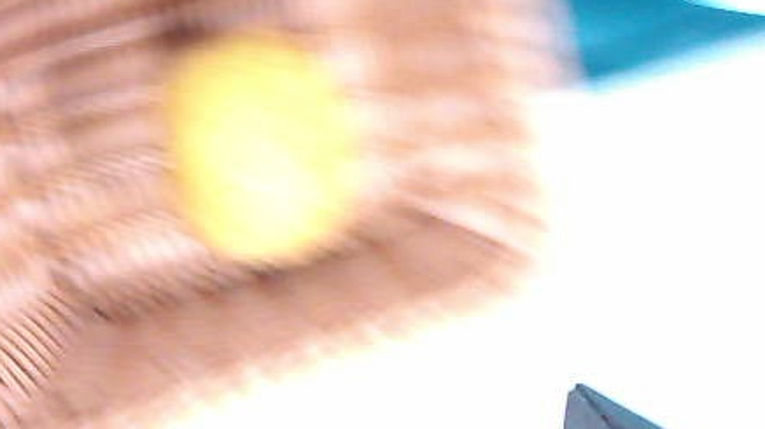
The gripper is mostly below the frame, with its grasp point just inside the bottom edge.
The displacement from the fingertips to the yellow-brown fruit @ column 263, row 147 in the end-effector frame is 0 centimetres to the left, 1 centimetre up and 11 centimetres forward.
